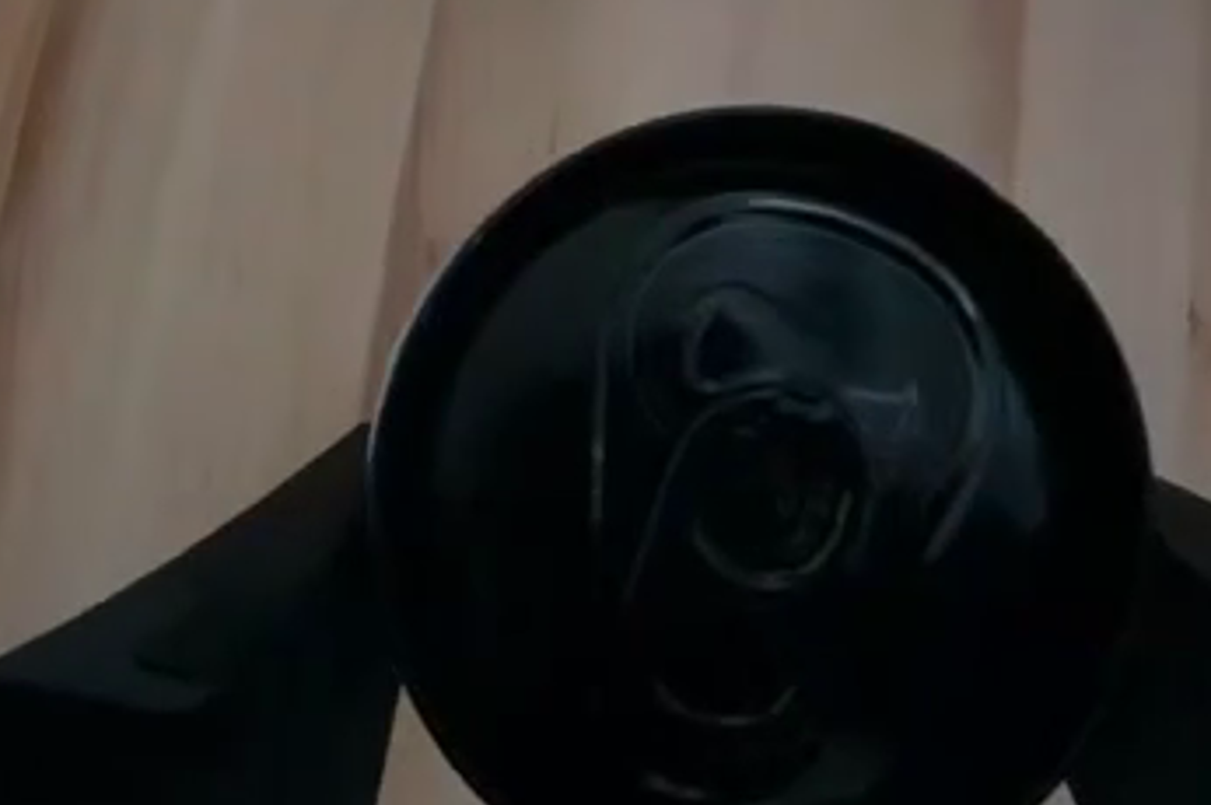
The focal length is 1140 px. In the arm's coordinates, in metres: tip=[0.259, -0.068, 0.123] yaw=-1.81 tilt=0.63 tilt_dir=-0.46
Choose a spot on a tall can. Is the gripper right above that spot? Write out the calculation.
Tall can: pixel (757, 491)
Spot straight below the gripper: (721, 489)
Error right in the image: about -0.002 m
Error up in the image: about -0.003 m
Image right, in the arm's axes = (cos(yaw), sin(yaw)) = (cos(-1.81), sin(-1.81)) = (-0.237, -0.972)
Image up, in the arm's axes = (-sin(yaw), cos(yaw)) = (0.972, -0.237)
Move = error right * image right + error up * image up = -0.002 * (-0.237, -0.972) + (-0.003) * (0.972, -0.237) = (-0.002, 0.003) m
New position = tip + move = (0.259, -0.068) + (-0.002, 0.003) = (0.257, -0.065) m
Distance to move = sqrt((-0.002)^2 + 0.003^2) = 0.004 m
Lined up (within 0.02 m)? 0.004 < 0.02, so yes
